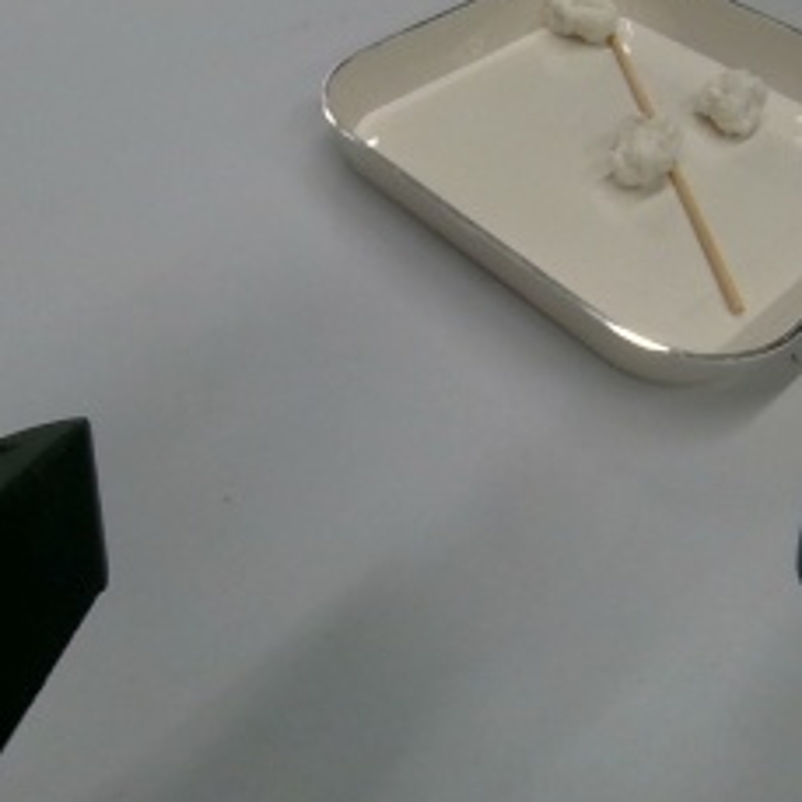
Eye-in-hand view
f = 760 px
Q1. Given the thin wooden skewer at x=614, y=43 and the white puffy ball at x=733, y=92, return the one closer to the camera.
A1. the white puffy ball

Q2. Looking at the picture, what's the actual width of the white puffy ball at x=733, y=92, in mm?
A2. My estimate is 19 millimeters.

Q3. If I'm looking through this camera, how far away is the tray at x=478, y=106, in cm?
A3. Roughly 24.7 centimeters from the viewpoint.

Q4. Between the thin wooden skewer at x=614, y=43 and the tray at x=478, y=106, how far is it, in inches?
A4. Just about 2.5 inches.

